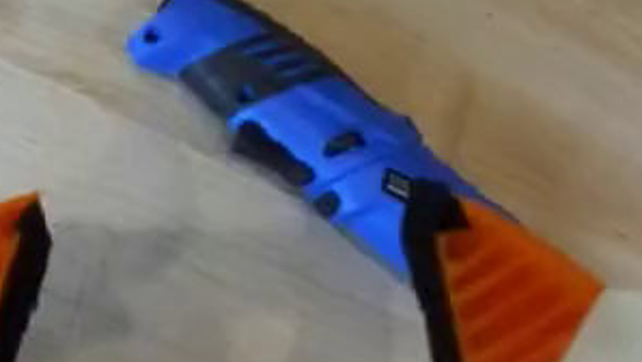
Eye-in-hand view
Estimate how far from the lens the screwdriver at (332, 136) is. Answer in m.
0.33m.
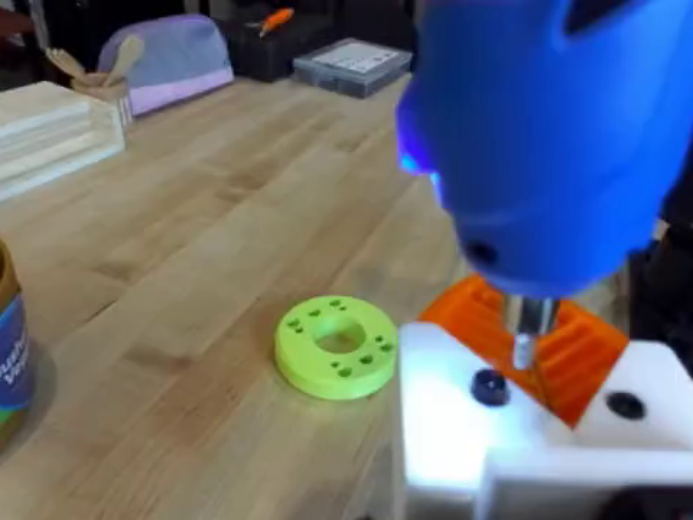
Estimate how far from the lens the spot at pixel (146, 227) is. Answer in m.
0.51m.
